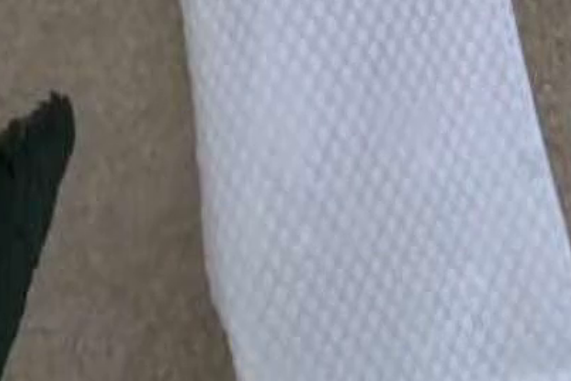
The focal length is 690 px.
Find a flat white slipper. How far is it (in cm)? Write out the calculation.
Location: (370, 78)
Edge pixels: (194, 111), (526, 70)
Size in pixels = √((526 - 194)² + (111 - 70)²) = 335 px
Physical size ≈ 9.8 cm
Distance from the camera = focal length × physical size / size in pixels = 690 × 9.8 / 335 = 20.2 cm
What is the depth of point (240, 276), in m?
0.193
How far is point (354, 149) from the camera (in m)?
0.197
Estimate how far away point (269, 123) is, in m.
0.196
